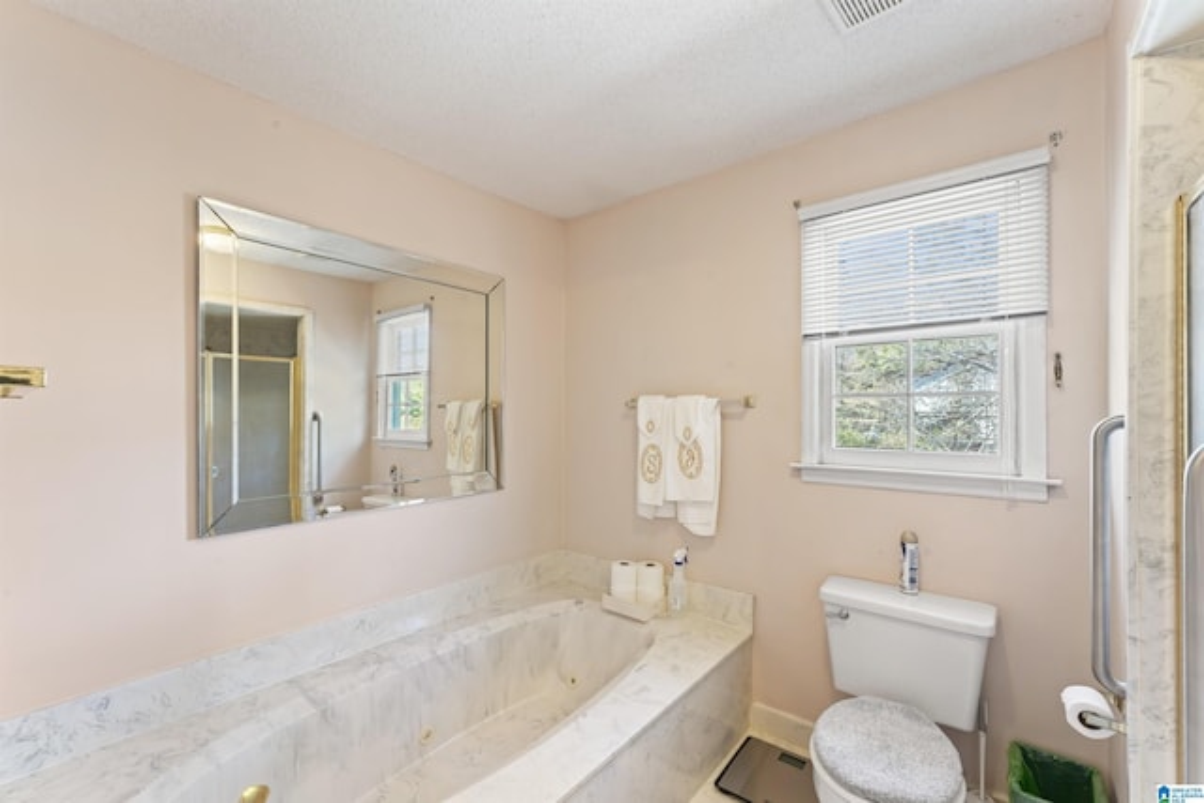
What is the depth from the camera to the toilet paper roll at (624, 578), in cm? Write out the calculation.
Edge pixels: (623, 560), (623, 600)
Real span across the view ≈ 17.2 cm
Span in the image = 600 − 560 = 40 px
Focal length ≈ 520 px
Depth = focal length × real span / span in the image = 520 × 17.2 / 40 = 223.6 cm
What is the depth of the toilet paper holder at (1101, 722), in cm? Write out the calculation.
Edge pixels: (1077, 716), (1125, 731)
Real span across the view ≈ 9.6 cm
Span in the image = √((1125 − 1077)² + (731 − 716)²) = 50 px
Depth = focal length × real span / span in the image = 520 × 9.6 / 50 = 99.8 cm
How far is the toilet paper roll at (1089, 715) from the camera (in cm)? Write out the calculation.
Edge pixels: (1063, 712), (1115, 712)
Real span across the view ≈ 10.2 cm
Span in the image = 1115 − 1063 = 52 px
Depth = focal length × real span / span in the image = 520 × 10.2 / 52 = 102.0 cm
